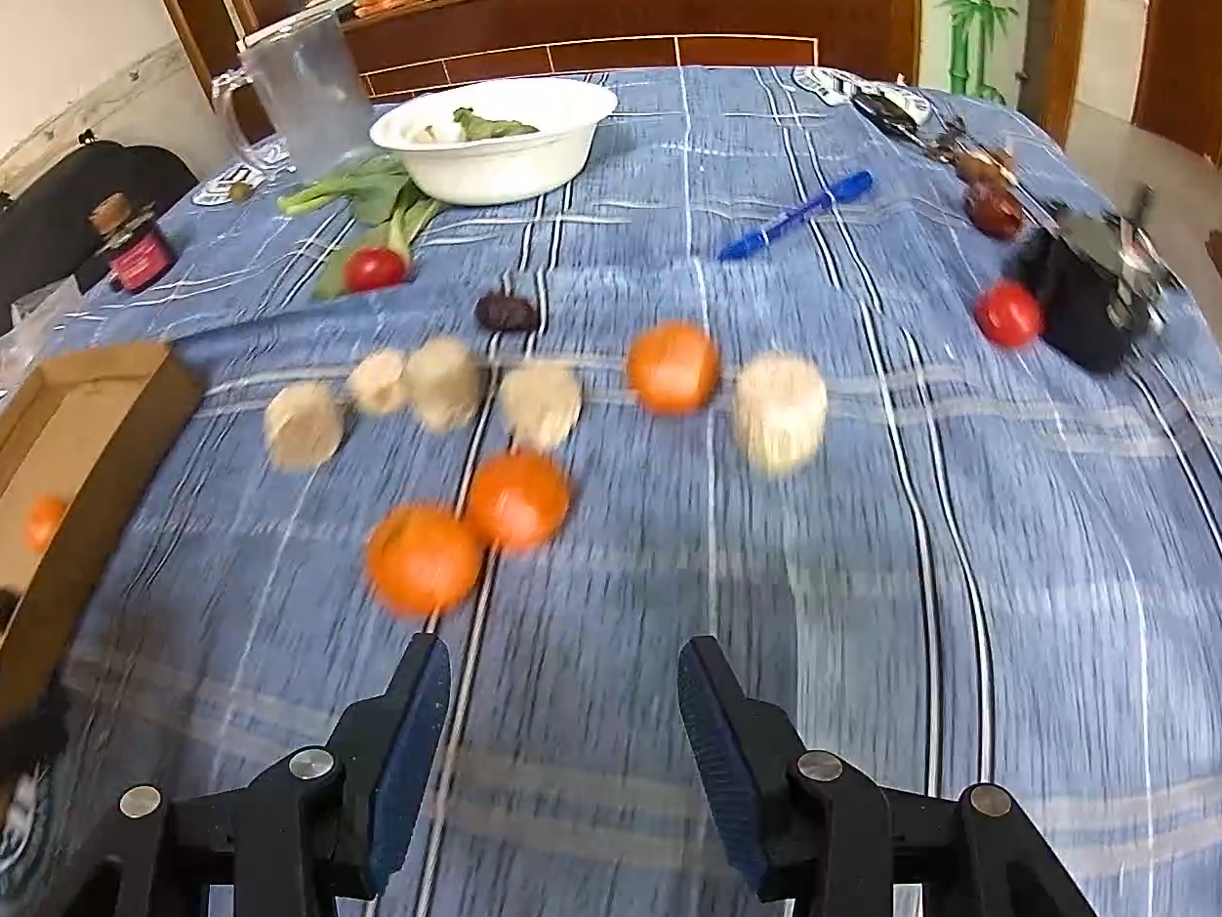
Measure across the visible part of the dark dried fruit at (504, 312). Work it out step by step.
Actual size ≈ 3.0 cm
Edge pixels: (472, 312), (539, 312)
Size in the image = 539 − 472 = 67 px
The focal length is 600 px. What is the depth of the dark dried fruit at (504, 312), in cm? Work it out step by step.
Depth = focal length × actual size ÷ size in the image = 600 × 3.0 ÷ 67 = 26.9 cm
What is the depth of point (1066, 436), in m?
0.171
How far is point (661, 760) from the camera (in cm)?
14.7
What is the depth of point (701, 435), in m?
0.206
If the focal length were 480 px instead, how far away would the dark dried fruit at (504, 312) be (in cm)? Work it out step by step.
Depth = focal length × actual size ÷ size in the image = 480 × 3.0 ÷ 67 = 21.5 cm
